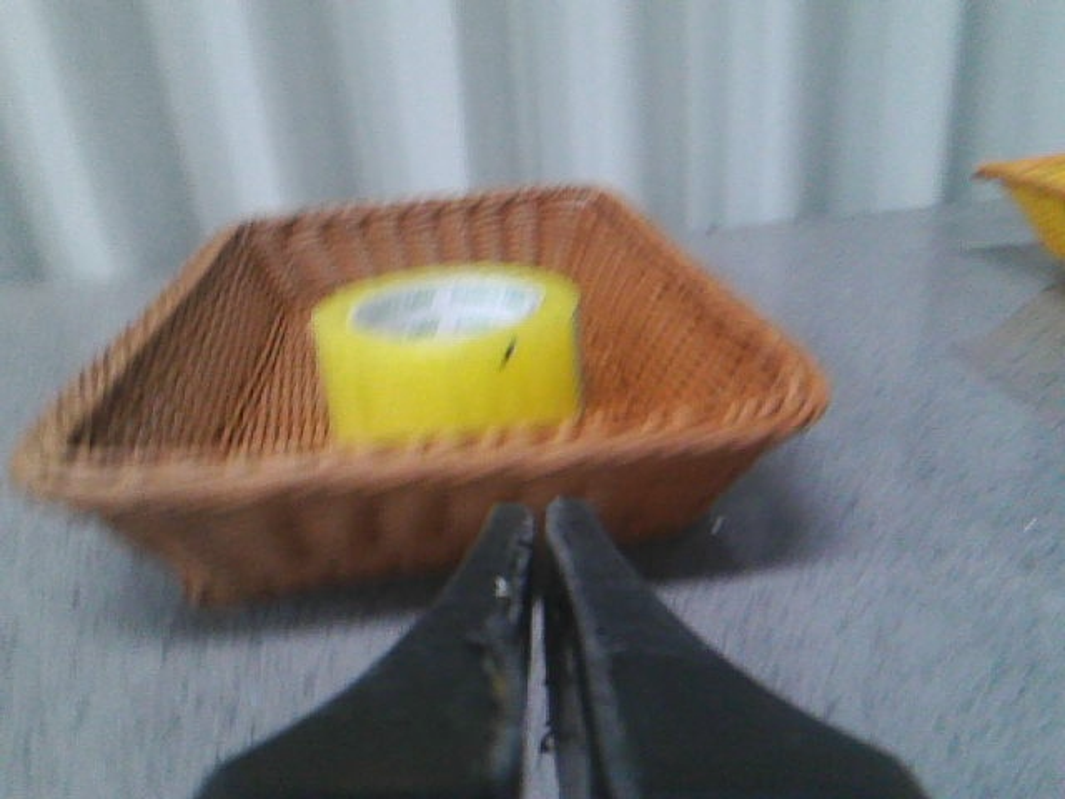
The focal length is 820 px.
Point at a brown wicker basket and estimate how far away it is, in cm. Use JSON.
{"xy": [699, 357], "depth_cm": 33.3}
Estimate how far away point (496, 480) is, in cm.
24.4
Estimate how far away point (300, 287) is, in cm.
51.6
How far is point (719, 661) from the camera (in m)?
0.072
